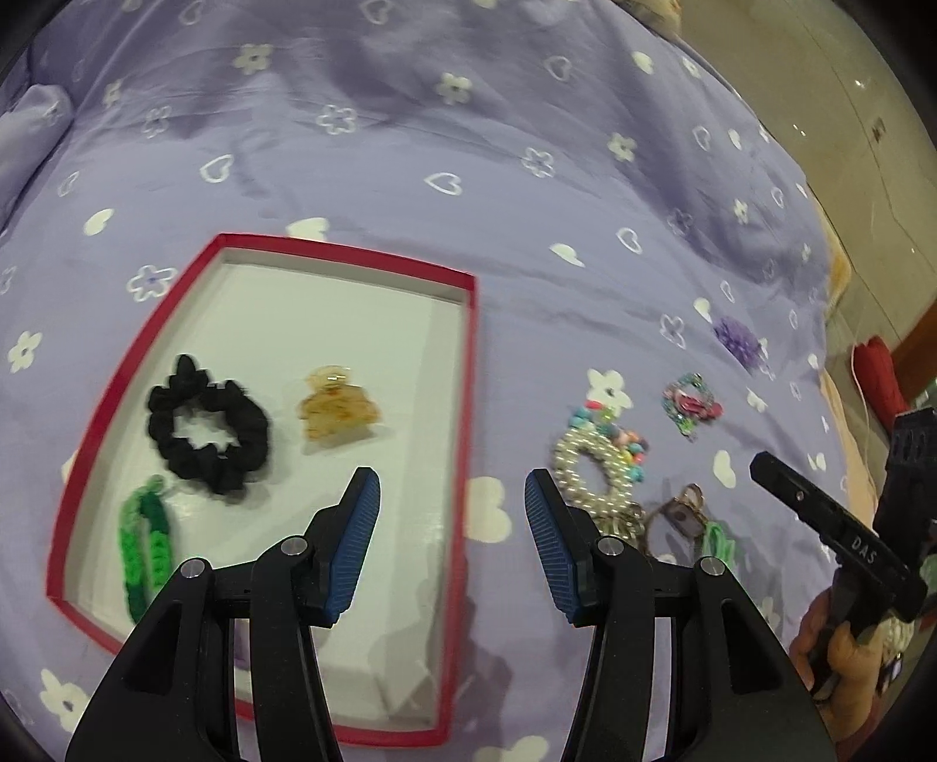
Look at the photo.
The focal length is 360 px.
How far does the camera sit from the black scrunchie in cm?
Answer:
15.0 centimeters
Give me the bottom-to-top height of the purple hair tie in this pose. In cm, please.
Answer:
2.4 centimeters
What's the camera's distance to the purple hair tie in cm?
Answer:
35.6 centimeters
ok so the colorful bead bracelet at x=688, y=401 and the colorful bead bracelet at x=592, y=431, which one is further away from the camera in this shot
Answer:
the colorful bead bracelet at x=688, y=401
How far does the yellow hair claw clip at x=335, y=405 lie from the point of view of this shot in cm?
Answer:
18.2 centimeters
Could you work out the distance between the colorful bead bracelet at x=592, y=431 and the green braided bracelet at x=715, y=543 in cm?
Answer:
14.7 centimeters
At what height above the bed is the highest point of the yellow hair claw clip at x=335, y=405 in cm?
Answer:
2.4 centimeters
